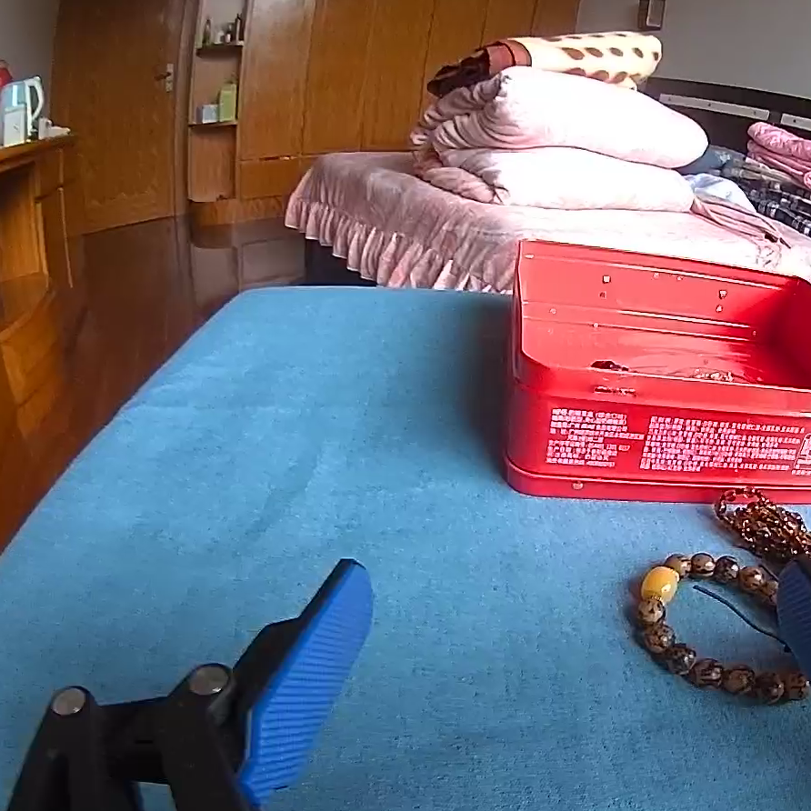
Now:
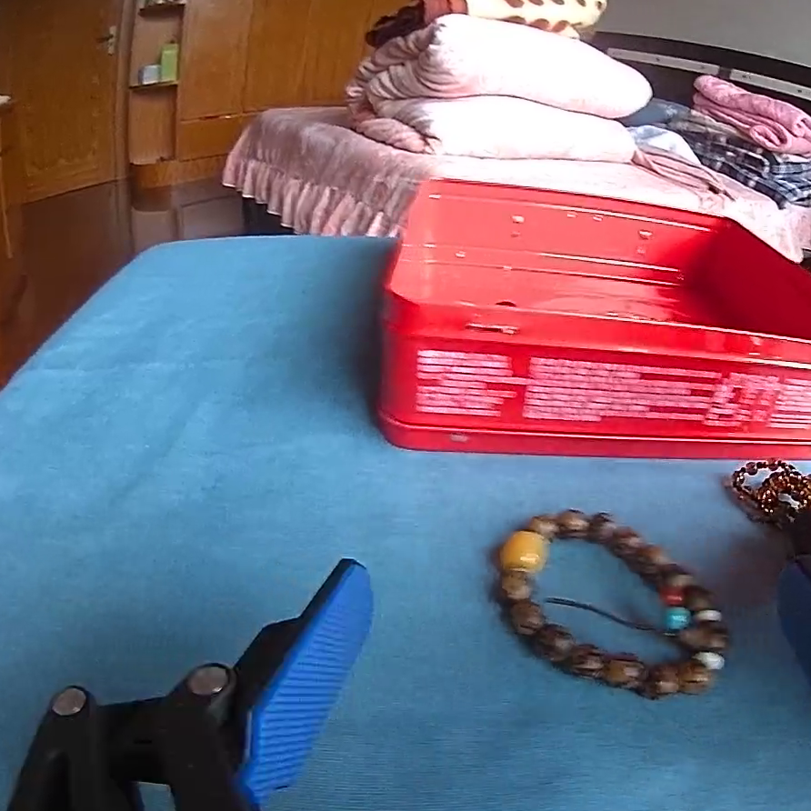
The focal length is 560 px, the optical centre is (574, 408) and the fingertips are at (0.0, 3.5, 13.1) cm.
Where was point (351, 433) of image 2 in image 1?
[476, 479]
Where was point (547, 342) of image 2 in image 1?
[659, 402]
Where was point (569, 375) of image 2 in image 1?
[678, 431]
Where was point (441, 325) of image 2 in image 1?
[570, 387]
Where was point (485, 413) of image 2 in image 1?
[604, 464]
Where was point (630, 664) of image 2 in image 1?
[745, 673]
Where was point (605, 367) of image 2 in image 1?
[707, 425]
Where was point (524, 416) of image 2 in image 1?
[639, 468]
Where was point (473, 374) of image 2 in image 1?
[595, 430]
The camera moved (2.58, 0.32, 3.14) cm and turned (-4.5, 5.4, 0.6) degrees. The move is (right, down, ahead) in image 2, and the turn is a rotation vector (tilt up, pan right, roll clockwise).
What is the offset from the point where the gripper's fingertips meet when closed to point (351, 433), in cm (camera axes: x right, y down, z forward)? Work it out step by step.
In image 1: (476, 479)
Lens distortion: too large to triangulate
Depth: about 23.2 cm
Right of the camera: about -9.8 cm
Down from the camera: about 1.1 cm
From the fingertips = (right, down, depth) - fingertips = (-9.8, 1.1, 23.2) - (0.0, 3.5, 13.1) = (-9.8, -2.4, 10.1) cm
Between the fingers? no
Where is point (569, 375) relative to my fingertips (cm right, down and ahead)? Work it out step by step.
In image 1: (678, 431)
Lens distortion: small
With the camera's turn undone = (678, 431) rotated by (4.5, -5.4, -0.6) degrees = (624, 386)
Shift in x = 624 - 569 = 55 px
Pixels from centre = 624 - 574 = 50 px
Depth = (focal length * move right - pixels from centre * move ahead) / shift = (560 * 2.58 - 50 * 3.14) / 55 = (1444.8 - 157) / 55 = 1287.8 / 55 = 23.4 cm
Right of the camera = (x - centre x) * depth / focal length = (569 - 574) * 23.4 / 560 = -0.2 cm
Down from the camera = (y - centre y) * depth / focal length = (375 - 408) * 23.4 / 560 = -1.4 cm
From the fingertips = (right, down, depth) - fingertips = (-0.2, -1.4, 23.4) - (0.0, 3.5, 13.1) = (-0.2, -4.9, 10.3) cm
Between the fingers? no
